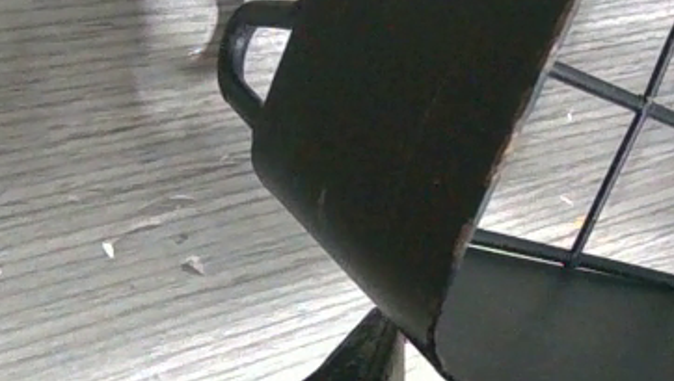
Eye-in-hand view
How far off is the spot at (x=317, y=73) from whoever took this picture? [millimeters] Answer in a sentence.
The spot at (x=317, y=73) appears at a camera distance of 99 millimeters.
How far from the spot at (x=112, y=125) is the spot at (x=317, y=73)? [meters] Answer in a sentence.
The actual distance between the spot at (x=317, y=73) and the spot at (x=112, y=125) is close to 0.048 meters.
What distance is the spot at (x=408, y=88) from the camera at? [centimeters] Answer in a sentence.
The camera sees the spot at (x=408, y=88) at a depth of 8.2 centimeters.
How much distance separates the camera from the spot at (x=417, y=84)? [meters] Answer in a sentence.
In camera coordinates, the spot at (x=417, y=84) has a depth of 0.081 meters.
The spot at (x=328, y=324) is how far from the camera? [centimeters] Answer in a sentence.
The spot at (x=328, y=324) lies at roughly 16.8 centimeters from the camera.
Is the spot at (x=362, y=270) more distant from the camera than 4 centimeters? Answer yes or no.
yes
